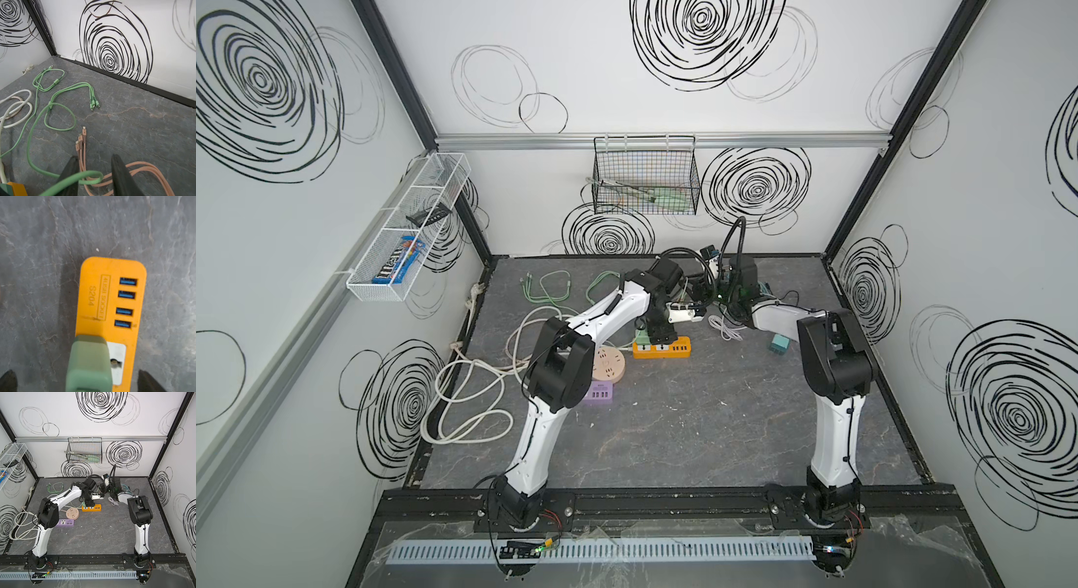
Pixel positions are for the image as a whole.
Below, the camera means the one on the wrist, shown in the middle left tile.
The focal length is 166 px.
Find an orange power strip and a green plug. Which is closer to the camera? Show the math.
Orange power strip: at (109, 292), depth ≈ 12.6 cm
Green plug: at (88, 379), depth ≈ 9.1 cm
Comparison: 9.1 < 12.6
Answer: green plug
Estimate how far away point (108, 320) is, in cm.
12.9
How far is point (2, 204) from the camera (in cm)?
16.0
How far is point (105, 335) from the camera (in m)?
0.131
